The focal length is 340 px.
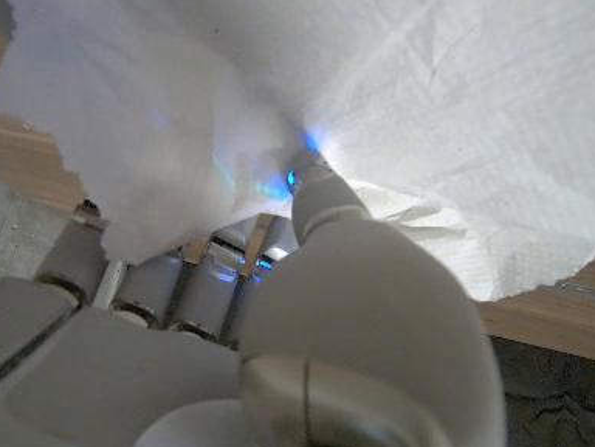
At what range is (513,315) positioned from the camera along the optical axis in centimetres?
39.5

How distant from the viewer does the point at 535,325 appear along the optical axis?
413 mm

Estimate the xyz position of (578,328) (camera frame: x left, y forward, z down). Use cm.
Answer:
(-27.9, 38.5, 10.0)

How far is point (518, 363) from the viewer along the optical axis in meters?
0.588

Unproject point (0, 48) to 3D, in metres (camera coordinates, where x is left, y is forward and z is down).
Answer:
(0.141, 0.150, -0.077)

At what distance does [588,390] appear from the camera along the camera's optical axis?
578mm

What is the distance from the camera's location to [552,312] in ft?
1.160

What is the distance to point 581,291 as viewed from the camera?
28.4 cm

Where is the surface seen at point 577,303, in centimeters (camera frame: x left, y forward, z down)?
(-22.5, 31.3, 6.2)

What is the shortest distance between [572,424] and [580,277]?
45.9cm

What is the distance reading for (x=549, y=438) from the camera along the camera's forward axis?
0.568 metres

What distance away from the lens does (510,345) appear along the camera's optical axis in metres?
0.594

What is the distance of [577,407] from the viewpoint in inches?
22.62
